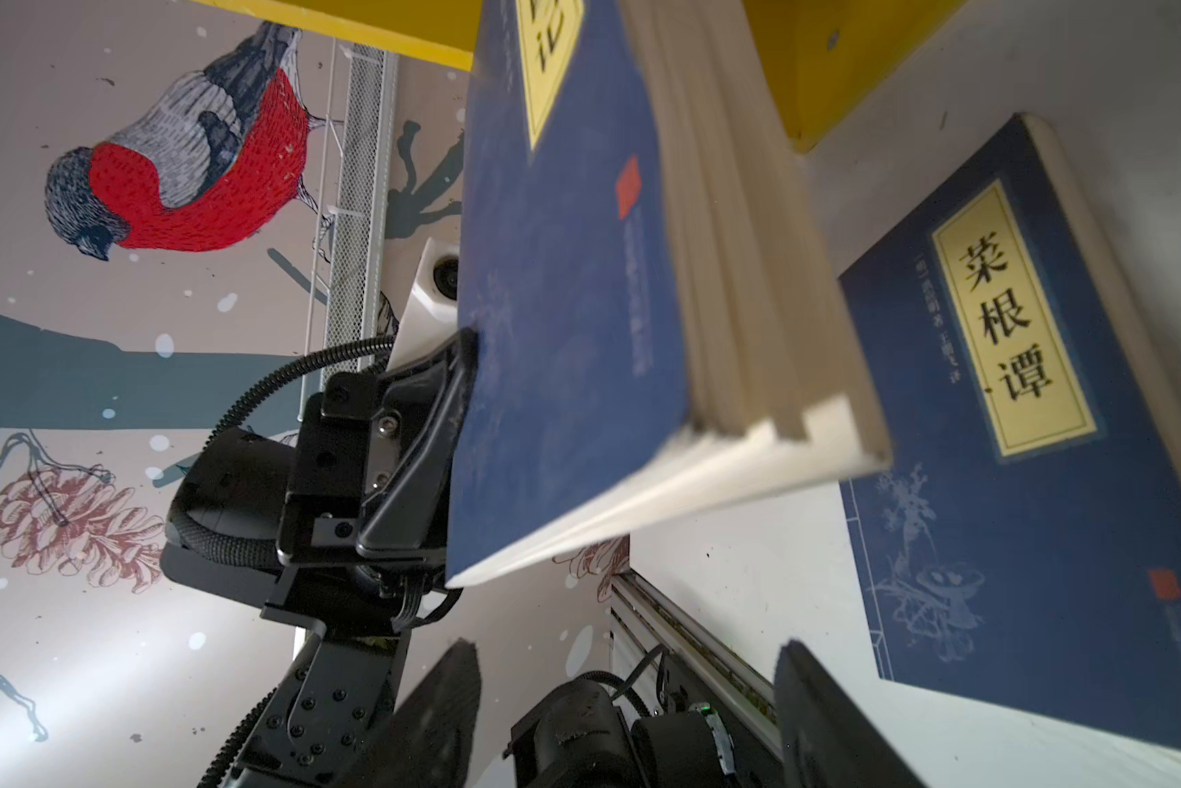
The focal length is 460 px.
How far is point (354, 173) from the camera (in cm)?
55.9
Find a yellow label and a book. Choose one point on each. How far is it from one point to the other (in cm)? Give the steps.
Yellow label: pixel (1034, 396), depth ≈ 15.5 cm
Book: pixel (1061, 579), depth ≈ 14.5 cm
Offset in the image plane ≈ 5.4 cm
Depth offset = 15.5 - 14.5 = 1.0 cm
Distance = √(offset in the image plane² + depth offset²) = √(5.4² + 1.0²) = 5.5 cm
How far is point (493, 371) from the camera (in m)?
0.12
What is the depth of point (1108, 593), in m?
0.13
